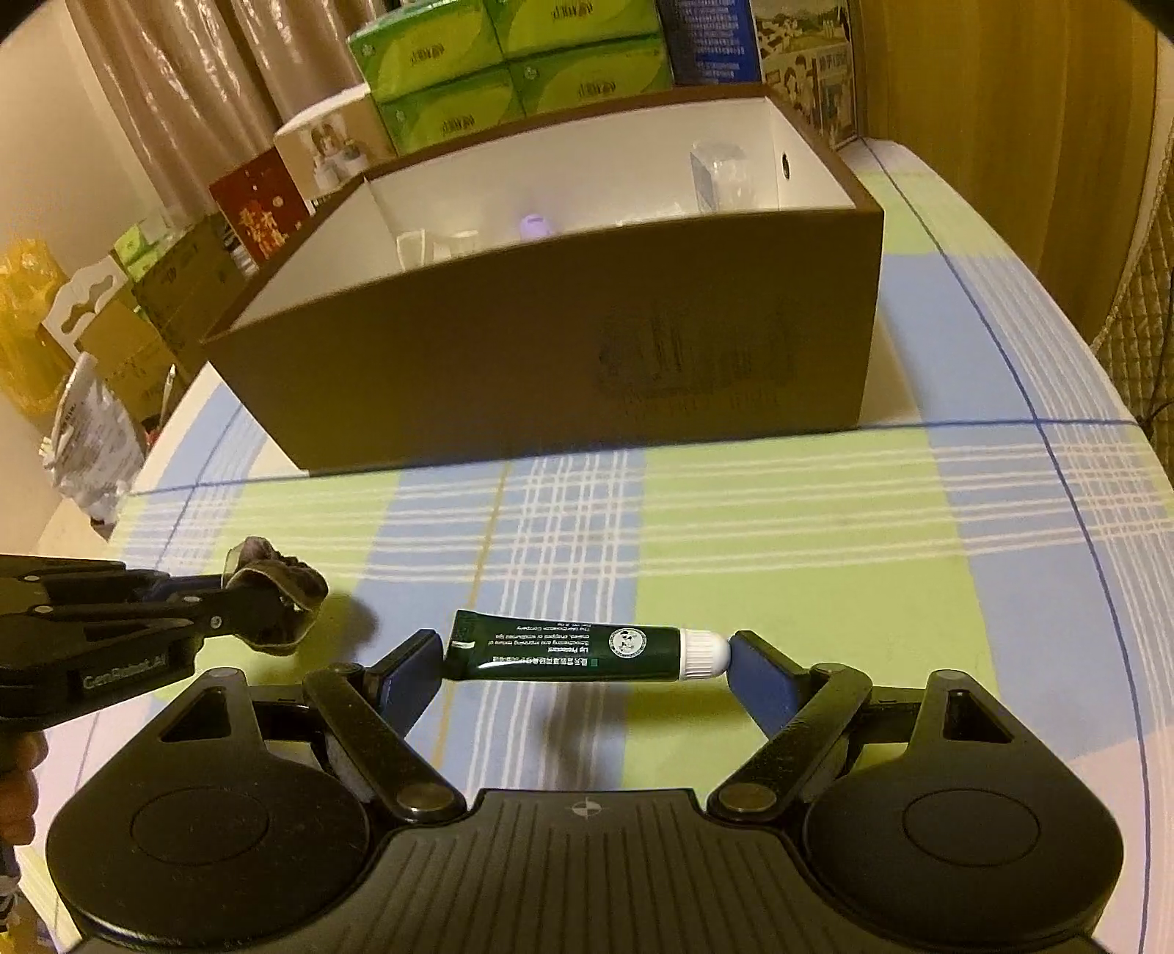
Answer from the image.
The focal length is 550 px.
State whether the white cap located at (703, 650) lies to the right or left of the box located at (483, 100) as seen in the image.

Right

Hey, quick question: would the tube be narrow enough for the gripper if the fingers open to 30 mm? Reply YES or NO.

YES

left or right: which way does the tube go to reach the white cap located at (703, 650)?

Right

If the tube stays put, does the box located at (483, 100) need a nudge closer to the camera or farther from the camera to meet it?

Closer

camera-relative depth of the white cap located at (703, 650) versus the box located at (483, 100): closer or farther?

Closer

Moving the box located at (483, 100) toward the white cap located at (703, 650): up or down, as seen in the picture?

Down

